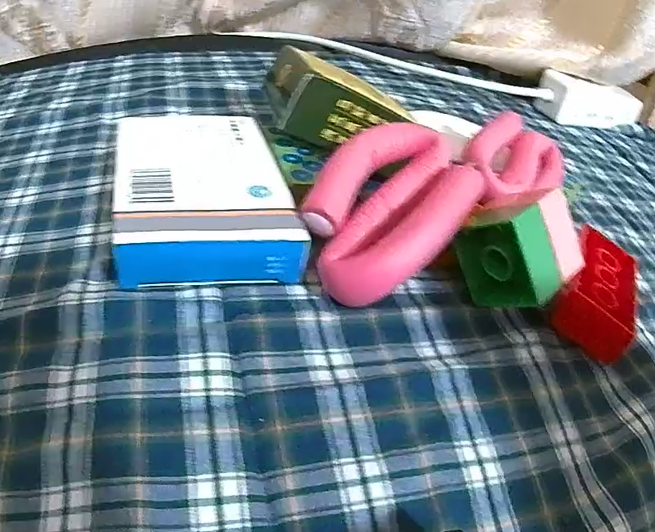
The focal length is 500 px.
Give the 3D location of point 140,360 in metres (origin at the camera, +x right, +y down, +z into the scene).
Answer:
(-0.054, 0.027, 0.137)

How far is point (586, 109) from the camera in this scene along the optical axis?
0.440m

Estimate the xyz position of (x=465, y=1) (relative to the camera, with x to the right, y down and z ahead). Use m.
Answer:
(0.134, -0.242, 0.393)

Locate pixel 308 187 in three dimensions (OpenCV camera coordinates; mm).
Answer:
(-7, -32, 205)

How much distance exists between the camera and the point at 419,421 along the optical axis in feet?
0.461

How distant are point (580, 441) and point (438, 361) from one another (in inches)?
2.31

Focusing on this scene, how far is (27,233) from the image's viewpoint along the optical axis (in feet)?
0.578

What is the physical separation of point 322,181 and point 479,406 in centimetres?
9.4

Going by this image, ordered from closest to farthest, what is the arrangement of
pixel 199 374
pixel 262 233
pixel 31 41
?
pixel 199 374 < pixel 262 233 < pixel 31 41

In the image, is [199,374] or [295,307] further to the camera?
[295,307]

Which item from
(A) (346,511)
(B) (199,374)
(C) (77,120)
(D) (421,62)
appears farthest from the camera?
(D) (421,62)

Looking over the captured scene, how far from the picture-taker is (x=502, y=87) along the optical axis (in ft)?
1.295

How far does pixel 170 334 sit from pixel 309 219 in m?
0.063

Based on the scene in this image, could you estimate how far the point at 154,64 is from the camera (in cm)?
35.1

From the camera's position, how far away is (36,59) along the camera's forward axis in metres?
0.363

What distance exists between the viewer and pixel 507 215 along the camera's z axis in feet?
0.569

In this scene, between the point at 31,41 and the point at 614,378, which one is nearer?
the point at 614,378

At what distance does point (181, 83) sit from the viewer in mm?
318

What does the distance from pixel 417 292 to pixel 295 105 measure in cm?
9.6

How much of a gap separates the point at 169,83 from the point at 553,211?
0.835 feet

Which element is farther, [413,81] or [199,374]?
[413,81]

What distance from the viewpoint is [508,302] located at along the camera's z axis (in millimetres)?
179

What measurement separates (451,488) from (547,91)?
0.405 m
